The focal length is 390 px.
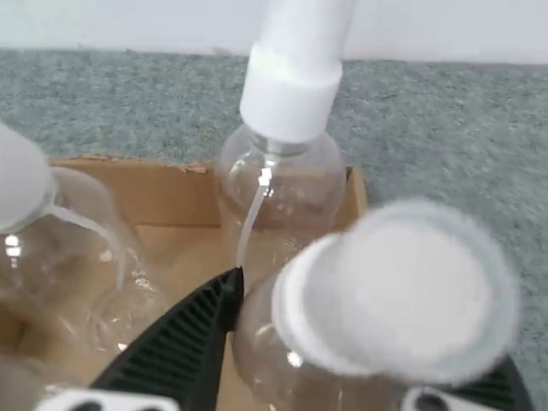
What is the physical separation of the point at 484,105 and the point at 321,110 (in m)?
0.214

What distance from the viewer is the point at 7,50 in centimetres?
29.3

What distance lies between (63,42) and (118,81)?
62mm

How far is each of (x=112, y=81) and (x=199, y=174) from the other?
0.495 feet

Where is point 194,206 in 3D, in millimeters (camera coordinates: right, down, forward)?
(-44, 0, 193)

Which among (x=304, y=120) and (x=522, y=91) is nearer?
(x=304, y=120)

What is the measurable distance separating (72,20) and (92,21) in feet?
0.046

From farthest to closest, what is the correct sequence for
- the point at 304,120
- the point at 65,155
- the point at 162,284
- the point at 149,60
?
the point at 149,60, the point at 65,155, the point at 162,284, the point at 304,120

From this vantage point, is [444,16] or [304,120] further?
[444,16]

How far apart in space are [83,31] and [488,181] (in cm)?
29.6

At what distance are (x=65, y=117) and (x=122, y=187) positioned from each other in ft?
0.371

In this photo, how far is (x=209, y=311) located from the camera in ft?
0.331

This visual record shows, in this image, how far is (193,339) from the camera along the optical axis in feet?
0.302

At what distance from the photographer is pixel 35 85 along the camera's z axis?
272 millimetres

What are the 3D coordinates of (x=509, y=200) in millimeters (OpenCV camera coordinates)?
(130, -3, 222)

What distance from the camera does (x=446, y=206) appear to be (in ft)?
0.716

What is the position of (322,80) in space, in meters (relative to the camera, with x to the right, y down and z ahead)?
(0.009, -0.030, 0.091)

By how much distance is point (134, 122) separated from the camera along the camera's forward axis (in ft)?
0.832

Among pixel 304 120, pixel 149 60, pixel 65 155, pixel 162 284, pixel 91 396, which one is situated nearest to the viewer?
pixel 91 396

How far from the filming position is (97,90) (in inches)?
10.66

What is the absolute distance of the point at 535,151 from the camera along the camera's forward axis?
242 mm

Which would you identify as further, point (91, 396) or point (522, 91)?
point (522, 91)

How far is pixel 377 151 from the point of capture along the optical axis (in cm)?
23.9
